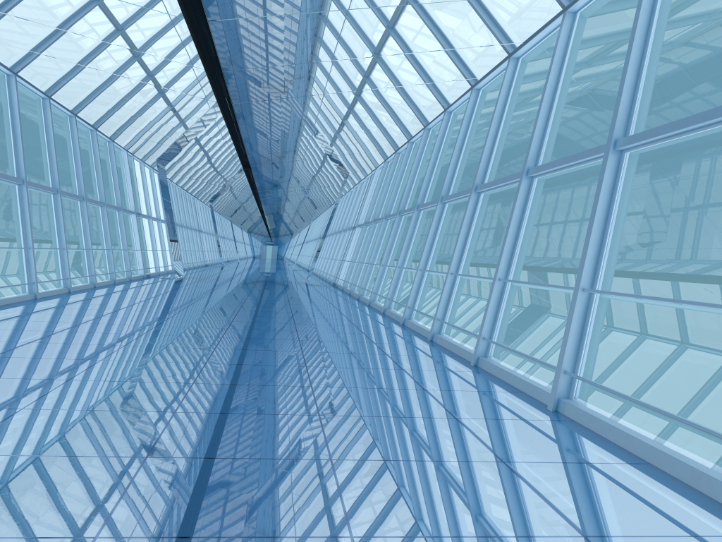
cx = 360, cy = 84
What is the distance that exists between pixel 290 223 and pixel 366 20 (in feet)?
181

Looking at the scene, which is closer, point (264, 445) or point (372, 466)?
point (372, 466)

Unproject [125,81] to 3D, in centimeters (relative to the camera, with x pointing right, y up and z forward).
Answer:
(-422, 6, 1067)

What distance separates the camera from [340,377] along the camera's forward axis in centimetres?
567

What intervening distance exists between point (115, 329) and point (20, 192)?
552 centimetres

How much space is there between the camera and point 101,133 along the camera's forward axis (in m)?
19.0

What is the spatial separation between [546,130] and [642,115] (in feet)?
120

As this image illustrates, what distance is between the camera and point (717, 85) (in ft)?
143

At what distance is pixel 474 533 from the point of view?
254 cm

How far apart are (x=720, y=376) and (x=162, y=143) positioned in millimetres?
37375

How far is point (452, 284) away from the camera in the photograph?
887 cm

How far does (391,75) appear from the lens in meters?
10.1

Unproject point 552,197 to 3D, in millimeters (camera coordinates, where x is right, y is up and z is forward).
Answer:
(10217, -6034, 31862)

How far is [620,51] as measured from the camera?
4181 centimetres

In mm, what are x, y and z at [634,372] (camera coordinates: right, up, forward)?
(15317, -16140, 33466)

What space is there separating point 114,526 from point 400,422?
7.44 feet

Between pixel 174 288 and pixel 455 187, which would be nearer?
pixel 174 288

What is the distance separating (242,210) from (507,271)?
122 ft

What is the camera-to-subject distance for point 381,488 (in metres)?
2.99

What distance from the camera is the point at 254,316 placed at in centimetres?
1056

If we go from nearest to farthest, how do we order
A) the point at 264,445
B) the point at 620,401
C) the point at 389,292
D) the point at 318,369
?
the point at 264,445 → the point at 318,369 → the point at 389,292 → the point at 620,401

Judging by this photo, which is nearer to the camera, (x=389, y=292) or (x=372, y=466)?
(x=372, y=466)

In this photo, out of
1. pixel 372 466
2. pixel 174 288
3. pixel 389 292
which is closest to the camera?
pixel 372 466
